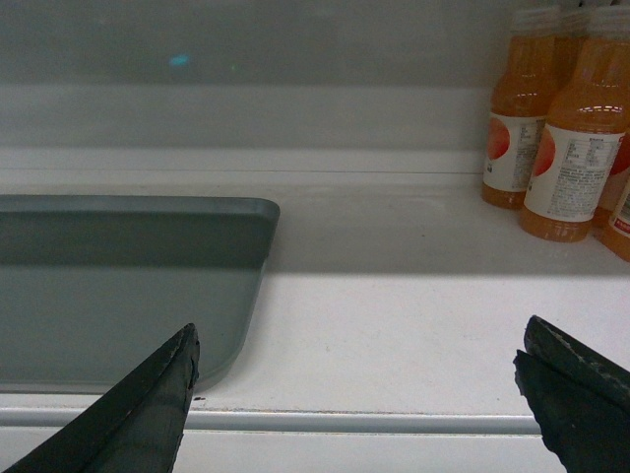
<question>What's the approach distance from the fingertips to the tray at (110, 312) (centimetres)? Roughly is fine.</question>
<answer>14 centimetres</answer>
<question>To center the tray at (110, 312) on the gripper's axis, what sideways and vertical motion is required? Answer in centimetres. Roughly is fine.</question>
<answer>left by 17 centimetres; down by 12 centimetres</answer>
